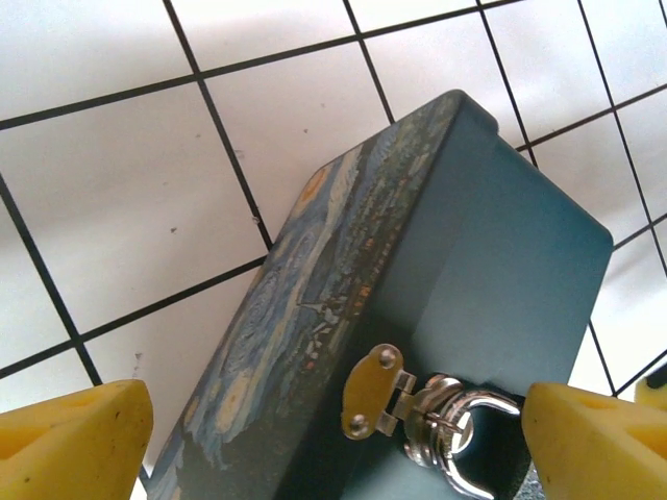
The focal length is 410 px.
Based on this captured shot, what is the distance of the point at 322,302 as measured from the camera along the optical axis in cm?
11.1

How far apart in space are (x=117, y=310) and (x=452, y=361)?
0.516 feet

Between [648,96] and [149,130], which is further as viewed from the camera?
[648,96]

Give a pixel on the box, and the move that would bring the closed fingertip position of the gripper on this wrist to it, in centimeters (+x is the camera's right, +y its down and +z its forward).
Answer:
[490, 240], offset (4.3, -3.8, 2.0)

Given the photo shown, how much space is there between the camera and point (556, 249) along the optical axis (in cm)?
12.4

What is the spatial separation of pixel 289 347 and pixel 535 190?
8.5 centimetres

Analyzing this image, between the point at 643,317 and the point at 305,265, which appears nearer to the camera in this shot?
the point at 305,265

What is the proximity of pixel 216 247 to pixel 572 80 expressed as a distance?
290 millimetres

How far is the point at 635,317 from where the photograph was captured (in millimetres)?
322

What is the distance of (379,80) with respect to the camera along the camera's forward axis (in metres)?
0.249

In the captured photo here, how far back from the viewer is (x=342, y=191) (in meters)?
0.152

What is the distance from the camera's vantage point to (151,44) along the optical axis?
0.665 feet

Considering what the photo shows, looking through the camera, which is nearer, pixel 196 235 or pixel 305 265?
pixel 305 265

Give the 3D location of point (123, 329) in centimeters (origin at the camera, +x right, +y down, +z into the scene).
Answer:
(-9.8, 3.6, 19.3)

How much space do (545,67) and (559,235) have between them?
0.770 ft

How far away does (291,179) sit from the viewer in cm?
22.6

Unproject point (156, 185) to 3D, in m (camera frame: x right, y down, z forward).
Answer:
(-0.086, -0.033, 0.201)

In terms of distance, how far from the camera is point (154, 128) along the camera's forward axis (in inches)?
7.94
